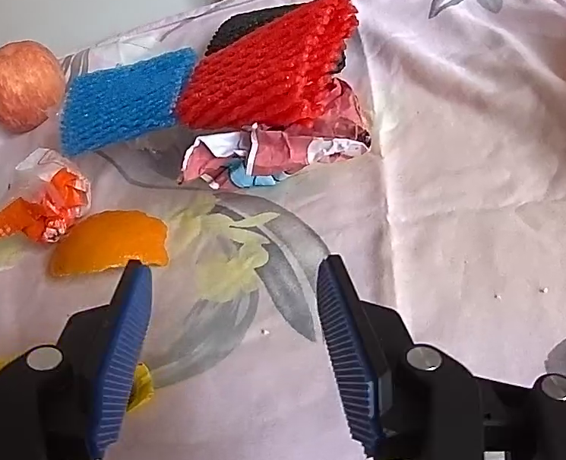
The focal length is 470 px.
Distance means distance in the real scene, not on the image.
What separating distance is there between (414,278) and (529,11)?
0.200 meters

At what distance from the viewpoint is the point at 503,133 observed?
0.701ft

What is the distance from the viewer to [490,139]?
8.49 inches

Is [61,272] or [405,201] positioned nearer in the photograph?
[405,201]

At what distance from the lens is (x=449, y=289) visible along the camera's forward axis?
181 mm

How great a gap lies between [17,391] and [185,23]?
36.9cm

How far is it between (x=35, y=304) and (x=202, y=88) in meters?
0.156

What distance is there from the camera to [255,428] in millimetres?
170

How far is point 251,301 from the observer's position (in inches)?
8.17

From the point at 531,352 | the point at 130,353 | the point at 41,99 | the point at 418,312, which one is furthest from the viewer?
the point at 41,99

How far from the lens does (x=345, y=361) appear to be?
0.098 m

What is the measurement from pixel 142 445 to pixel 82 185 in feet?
0.505

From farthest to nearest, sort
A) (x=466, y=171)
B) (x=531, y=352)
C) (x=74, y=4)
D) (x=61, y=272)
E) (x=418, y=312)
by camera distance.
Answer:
1. (x=74, y=4)
2. (x=61, y=272)
3. (x=466, y=171)
4. (x=418, y=312)
5. (x=531, y=352)

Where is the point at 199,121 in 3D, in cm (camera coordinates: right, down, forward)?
(-4.1, -5.3, 22.4)

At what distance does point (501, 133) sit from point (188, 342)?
0.179 meters

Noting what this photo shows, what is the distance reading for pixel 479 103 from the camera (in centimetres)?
22.8

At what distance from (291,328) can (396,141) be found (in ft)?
0.365

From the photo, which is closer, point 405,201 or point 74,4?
point 405,201

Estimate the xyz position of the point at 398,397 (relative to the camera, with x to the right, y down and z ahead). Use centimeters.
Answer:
(2.1, 3.1, 8.1)

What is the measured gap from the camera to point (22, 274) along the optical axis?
0.260 m

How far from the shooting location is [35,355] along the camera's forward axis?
0.252ft

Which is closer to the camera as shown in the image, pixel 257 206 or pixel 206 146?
pixel 206 146

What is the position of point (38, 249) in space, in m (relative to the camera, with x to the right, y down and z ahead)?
(-0.154, 0.017, 0.270)
